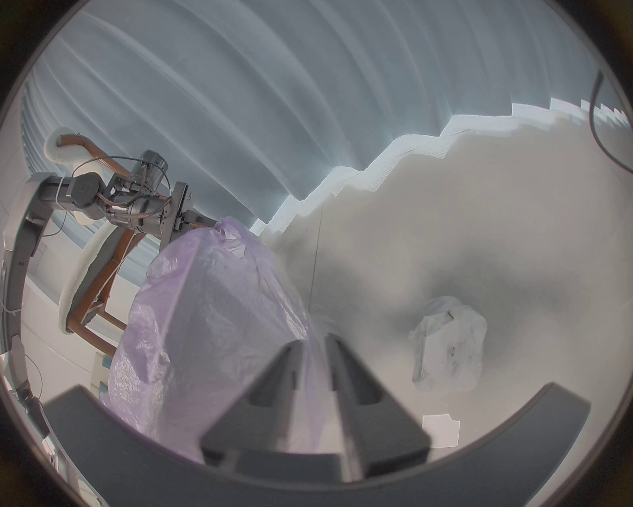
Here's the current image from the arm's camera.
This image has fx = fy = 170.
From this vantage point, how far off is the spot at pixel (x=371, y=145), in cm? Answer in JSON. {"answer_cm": 39.0}
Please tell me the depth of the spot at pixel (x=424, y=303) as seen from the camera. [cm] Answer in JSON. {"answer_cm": 20.2}
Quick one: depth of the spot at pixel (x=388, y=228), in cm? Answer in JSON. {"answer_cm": 31.2}
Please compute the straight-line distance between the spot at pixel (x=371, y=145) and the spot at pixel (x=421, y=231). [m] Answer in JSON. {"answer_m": 0.277}
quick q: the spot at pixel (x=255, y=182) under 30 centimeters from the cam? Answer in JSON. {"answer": false}
